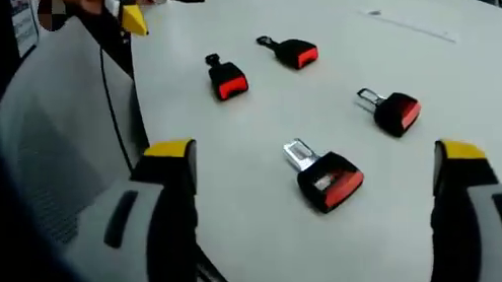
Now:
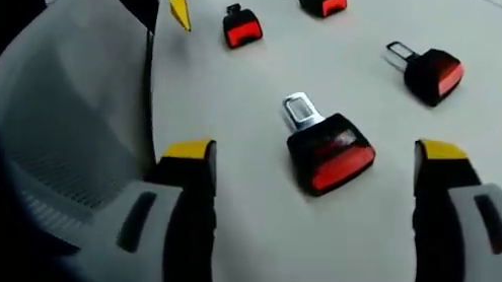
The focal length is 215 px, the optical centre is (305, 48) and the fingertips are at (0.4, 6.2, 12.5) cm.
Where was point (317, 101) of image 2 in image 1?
[309, 144]
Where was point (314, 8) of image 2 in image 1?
[290, 60]
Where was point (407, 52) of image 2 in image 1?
[374, 97]
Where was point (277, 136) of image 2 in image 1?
[284, 174]
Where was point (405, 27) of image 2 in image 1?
[369, 74]
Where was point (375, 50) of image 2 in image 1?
[348, 97]
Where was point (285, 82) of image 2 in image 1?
[277, 129]
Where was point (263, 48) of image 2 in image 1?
[250, 99]
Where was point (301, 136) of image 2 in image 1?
[308, 170]
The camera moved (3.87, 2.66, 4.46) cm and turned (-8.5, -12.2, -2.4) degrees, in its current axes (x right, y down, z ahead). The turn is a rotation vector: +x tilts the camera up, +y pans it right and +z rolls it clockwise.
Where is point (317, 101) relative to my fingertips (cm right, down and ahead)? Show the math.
Match in image 1: (309, 144)
Lens distortion: small
Without the rotation = (309, 144) rotated by (8.5, 12.2, 2.4) degrees = (351, 111)
Shift in x = 351 - 317 = 34 px
Pixels from centre = 351 - 305 = 46 px
Depth = (focal length * move right - pixels from centre * move ahead) / shift = (215 * 3.87 - 46 * 4.46) / 34 = (832.05 - 205.16) / 34 = 626.89 / 34 = 18.4 cm
Right of the camera ~ 1.1 cm
Down from the camera ~ 4.7 cm
Offset = (right, down, depth) - fingertips = (1.1, 4.7, 18.4) - (0.4, 6.2, 12.5) = (0.7, -1.5, 5.9) cm
Between the fingers? no
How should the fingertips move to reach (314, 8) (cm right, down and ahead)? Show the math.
Match in image 1: (290, 60)
Lens distortion: small
Without the rotation = (290, 60) rotated by (8.5, 12.2, 2.4) degrees = (336, 28)
Shift in x = 336 - 314 = 22 px
Pixels from centre = 336 - 305 = 31 px
Depth = (focal length * move right - pixels from centre * move ahead) / shift = (215 * 3.87 - 31 * 4.46) / 22 = (832.05 - 138.26) / 22 = 693.79 / 22 = 31.5 cm
Right of the camera = (x - centre x) * depth / focal length = (314 - 305) * 31.5 / 215 = 1.3 cm
Down from the camera = (y - centre y) * depth / focal length = (8 - 48) * 31.5 / 215 = -5.9 cm
Offset = (right, down, depth) - fingertips = (1.3, -5.9, 31.5) - (0.4, 6.2, 12.5) = (0.9, -12.1, 19.0) cm
Between the fingers? no
